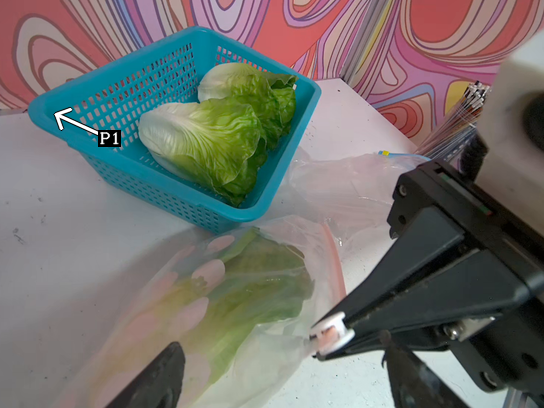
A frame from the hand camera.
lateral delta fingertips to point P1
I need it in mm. 246 mm left
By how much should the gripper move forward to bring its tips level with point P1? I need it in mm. Approximately 222 mm
